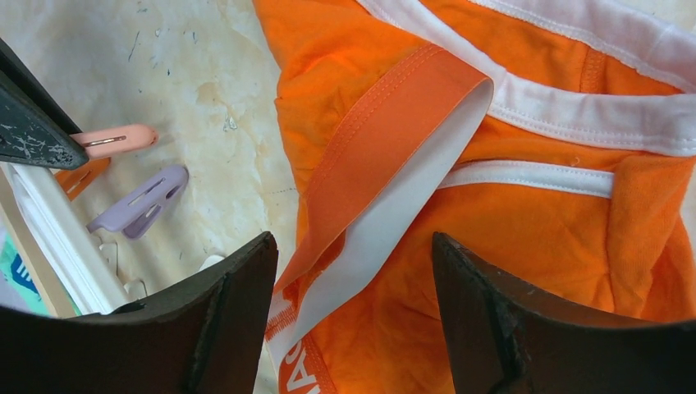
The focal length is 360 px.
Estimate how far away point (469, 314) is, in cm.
10.3
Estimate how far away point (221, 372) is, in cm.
8.8
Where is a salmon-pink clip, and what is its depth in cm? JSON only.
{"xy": [119, 139], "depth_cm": 21.0}
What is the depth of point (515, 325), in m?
0.074
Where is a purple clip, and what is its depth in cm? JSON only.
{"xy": [129, 217], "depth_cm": 21.3}
